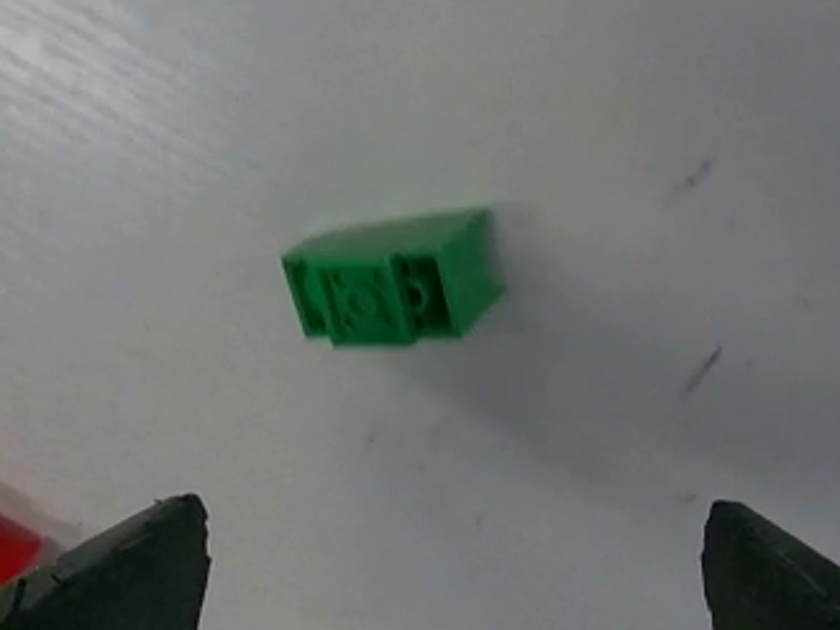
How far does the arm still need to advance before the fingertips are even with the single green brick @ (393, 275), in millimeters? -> To be level with the single green brick @ (393, 275), the gripper must still advance 37 mm.
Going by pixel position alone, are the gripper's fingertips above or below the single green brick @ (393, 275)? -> The gripper's fingertips appear below the single green brick @ (393, 275) in the camera image.
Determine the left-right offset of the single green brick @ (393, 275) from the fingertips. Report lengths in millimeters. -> The lateral move that lines the hand up with the single green brick @ (393, 275) is 10 mm left.
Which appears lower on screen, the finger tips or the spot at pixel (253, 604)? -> The spot at pixel (253, 604) is lower in the image.
